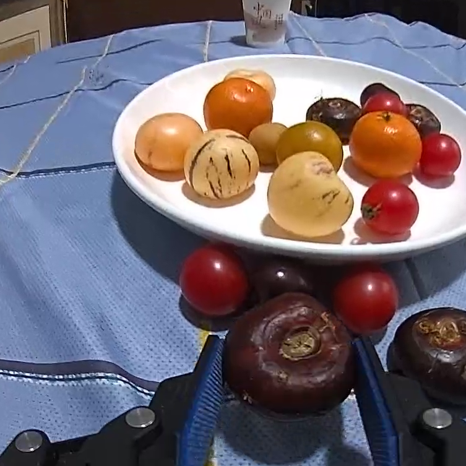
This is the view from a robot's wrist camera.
In a depth visualization where nearer surfaces are drawn brighter, which would appear brighter, the dark plum or the paper cup? Answer in JSON.
=> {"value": "the dark plum"}
If the image is covered over from the bottom upward, is the paper cup hidden before the dark plum? Answer in JSON.
=> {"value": "no"}
